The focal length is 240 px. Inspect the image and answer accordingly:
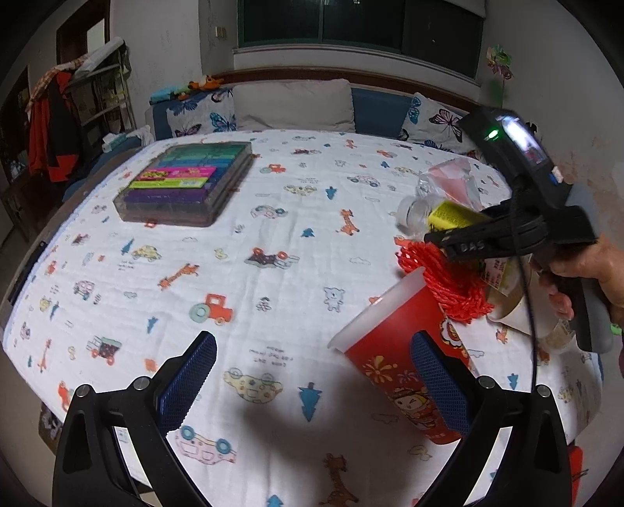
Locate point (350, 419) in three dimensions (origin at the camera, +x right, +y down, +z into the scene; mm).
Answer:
(30, 118, 155)

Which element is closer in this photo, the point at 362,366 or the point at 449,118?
the point at 362,366

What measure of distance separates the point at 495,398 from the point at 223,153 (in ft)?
1.43

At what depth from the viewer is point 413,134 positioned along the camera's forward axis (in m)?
1.00

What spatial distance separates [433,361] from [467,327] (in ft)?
0.54

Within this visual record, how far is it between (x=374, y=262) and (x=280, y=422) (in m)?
0.19

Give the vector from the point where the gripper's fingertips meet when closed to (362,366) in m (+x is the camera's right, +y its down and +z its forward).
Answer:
(0.033, 0.031, 0.014)

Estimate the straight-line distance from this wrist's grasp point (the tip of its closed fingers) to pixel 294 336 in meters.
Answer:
0.08

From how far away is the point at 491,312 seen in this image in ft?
0.66

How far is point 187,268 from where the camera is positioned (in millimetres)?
246

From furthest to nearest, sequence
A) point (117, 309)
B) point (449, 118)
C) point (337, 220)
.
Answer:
1. point (449, 118)
2. point (337, 220)
3. point (117, 309)

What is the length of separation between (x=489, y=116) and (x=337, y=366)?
8.59 inches

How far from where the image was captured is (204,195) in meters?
0.28

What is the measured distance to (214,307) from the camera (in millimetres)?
215

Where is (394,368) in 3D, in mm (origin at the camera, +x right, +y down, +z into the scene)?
(49, 61, 127)

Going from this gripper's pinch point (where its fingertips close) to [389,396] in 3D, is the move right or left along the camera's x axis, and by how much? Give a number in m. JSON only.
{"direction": "right", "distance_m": 0.051}

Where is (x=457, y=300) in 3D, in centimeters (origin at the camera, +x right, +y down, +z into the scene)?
(14.1, 3.3, 20.0)

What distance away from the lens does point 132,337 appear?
18.4 centimetres

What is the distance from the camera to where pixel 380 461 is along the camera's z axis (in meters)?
0.13

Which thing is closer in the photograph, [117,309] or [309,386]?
[309,386]

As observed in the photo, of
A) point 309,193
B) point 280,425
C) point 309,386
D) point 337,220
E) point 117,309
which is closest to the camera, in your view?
point 280,425

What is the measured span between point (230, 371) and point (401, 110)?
133.7 cm

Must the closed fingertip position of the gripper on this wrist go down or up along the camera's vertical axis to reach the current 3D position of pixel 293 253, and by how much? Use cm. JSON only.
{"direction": "up", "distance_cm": 4.9}

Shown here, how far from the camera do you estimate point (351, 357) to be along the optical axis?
149 mm

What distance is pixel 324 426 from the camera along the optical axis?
152mm

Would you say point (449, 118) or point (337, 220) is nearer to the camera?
point (337, 220)

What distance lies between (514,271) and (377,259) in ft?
0.49
